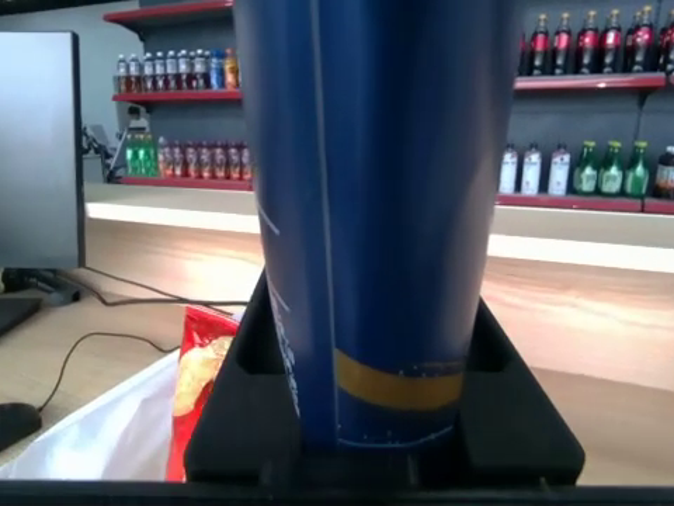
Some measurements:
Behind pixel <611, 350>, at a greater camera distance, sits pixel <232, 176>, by 1.47 metres.
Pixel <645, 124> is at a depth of 1.62 metres.
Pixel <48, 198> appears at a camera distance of 0.49 metres.
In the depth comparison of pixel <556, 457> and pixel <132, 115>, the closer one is pixel <556, 457>.
